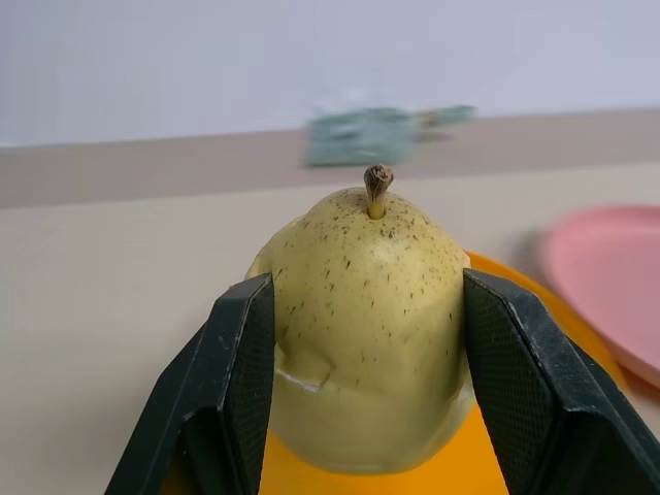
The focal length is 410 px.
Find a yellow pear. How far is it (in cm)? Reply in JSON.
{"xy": [361, 330], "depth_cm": 8.6}
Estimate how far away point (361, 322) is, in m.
0.086
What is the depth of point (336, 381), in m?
0.088
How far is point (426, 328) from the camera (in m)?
0.087
